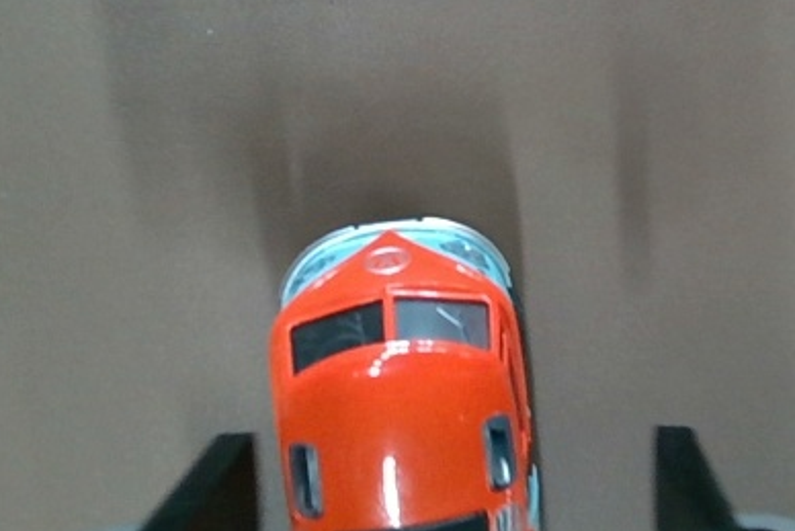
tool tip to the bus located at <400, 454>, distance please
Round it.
I estimate 0.03 m.

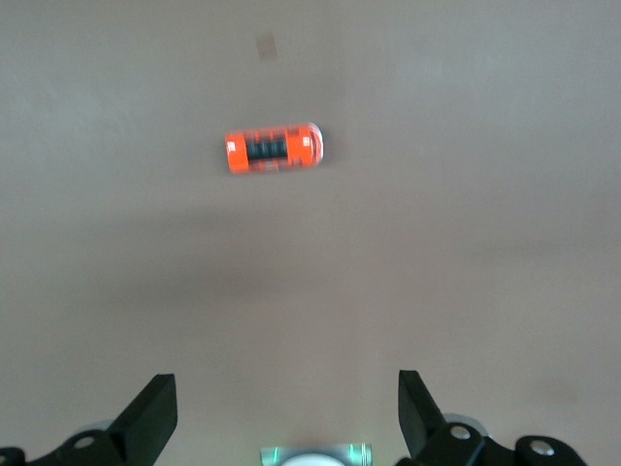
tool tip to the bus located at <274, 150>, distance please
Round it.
I estimate 0.35 m.

